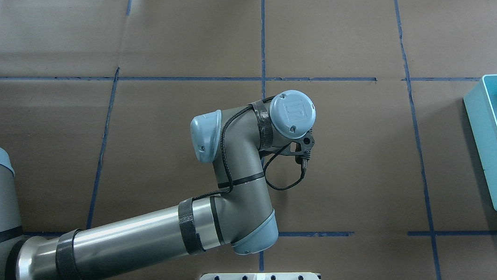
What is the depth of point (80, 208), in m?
0.77
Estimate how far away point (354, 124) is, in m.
0.85
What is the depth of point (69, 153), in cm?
82.1
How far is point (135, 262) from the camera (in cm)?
46.0
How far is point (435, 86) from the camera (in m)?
0.89
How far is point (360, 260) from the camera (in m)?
0.74
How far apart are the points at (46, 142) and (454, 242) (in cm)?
101.5
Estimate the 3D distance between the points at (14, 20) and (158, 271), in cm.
83.4
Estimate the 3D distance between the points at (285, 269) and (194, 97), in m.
0.48
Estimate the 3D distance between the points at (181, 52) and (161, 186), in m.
0.38
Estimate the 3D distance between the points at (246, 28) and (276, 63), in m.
0.14
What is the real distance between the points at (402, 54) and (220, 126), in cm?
66.1
